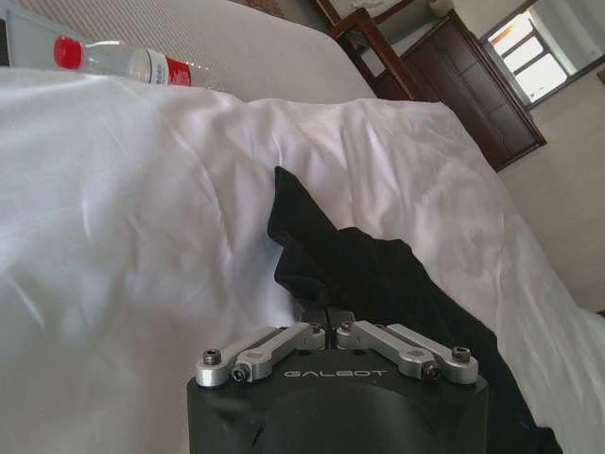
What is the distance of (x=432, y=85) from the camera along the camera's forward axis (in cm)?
280.8

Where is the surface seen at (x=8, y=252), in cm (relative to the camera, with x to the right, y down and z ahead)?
(-10.9, 0.7, 13.6)

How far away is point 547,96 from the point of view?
2869 mm

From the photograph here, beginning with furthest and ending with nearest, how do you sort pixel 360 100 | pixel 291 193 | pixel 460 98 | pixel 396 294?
pixel 460 98, pixel 360 100, pixel 396 294, pixel 291 193

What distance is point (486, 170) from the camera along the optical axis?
129.8 centimetres

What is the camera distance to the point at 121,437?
14.8cm

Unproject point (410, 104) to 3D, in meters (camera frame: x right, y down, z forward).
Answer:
(0.316, -0.380, 1.104)

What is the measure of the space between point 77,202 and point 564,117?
3.58 m

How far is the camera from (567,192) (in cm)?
303.3

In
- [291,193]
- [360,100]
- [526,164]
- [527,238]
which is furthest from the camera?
[526,164]

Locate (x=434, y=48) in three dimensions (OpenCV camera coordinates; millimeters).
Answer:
(960, -1355, 2732)

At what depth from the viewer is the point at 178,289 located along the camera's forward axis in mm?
196

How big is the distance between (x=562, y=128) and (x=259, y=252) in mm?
3461

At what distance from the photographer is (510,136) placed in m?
2.69

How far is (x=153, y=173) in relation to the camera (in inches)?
7.92

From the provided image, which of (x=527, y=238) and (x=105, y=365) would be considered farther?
(x=527, y=238)

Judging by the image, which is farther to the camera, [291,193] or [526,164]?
[526,164]

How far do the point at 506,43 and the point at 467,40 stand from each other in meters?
0.50

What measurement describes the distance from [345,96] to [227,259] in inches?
41.73

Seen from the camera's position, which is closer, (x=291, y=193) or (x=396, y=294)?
(x=291, y=193)

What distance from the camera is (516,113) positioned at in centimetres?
263.9

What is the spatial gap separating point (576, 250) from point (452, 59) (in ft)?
6.29

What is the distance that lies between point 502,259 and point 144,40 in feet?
2.54
